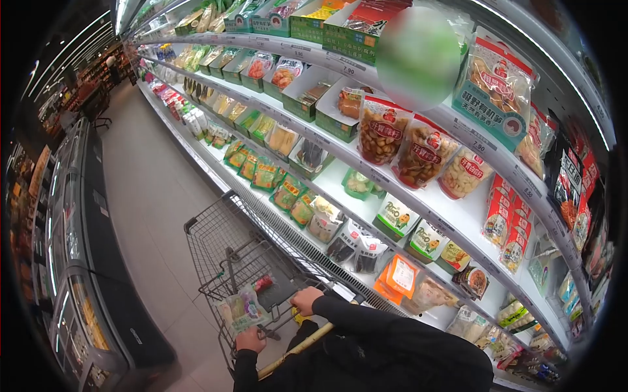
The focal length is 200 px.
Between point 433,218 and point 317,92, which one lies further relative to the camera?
point 317,92

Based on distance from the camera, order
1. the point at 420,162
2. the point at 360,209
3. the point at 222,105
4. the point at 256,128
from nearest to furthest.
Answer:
the point at 420,162
the point at 360,209
the point at 256,128
the point at 222,105

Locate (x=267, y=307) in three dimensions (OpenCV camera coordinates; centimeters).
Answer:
(-19.7, 45.8, 71.5)

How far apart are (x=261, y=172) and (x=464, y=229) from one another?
3.696 feet

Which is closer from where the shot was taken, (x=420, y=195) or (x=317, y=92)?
(x=420, y=195)

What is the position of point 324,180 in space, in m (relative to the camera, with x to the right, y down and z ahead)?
(0.039, -0.065, 0.878)

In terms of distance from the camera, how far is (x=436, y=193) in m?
0.52

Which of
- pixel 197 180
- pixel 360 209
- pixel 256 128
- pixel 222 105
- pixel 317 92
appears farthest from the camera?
pixel 197 180

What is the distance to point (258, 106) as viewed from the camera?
69.6 cm

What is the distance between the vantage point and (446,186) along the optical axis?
19.87 inches

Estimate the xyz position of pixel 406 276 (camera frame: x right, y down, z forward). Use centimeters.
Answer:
(44.5, 39.5, 85.9)

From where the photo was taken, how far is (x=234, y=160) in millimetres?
1316

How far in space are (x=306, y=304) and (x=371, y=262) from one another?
52.1 cm

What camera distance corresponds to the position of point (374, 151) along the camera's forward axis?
1.691 ft

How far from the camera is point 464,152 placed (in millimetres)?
419

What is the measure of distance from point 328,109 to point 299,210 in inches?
25.13

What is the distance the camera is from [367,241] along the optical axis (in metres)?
0.94

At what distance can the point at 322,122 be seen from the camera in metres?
0.59

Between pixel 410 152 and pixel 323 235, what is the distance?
69.9 cm

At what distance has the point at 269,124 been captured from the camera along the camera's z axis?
100.9 cm

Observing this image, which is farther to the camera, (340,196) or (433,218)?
(340,196)

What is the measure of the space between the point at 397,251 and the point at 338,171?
1.419ft

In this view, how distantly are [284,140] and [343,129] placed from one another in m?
0.40
